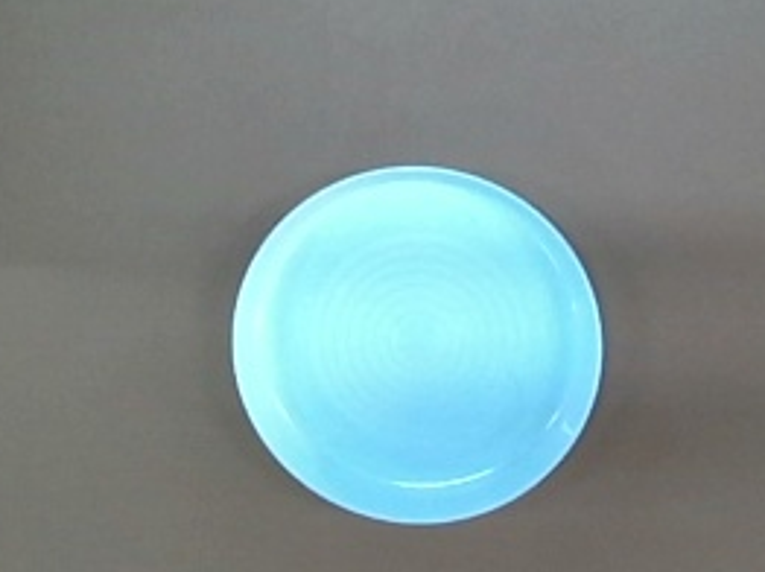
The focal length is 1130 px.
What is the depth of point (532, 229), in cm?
56.5
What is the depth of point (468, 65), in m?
0.555
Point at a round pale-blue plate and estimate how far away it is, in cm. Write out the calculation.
Location: (416, 342)
Edge pixels: (232, 345), (602, 345)
Size in pixels = 602 - 232 = 370 px
Actual size ~ 18.8 cm
Distance from the camera = focal length * actual size / size in pixels = 1130 * 18.8 / 370 = 57.4 cm
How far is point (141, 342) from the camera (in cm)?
59.0
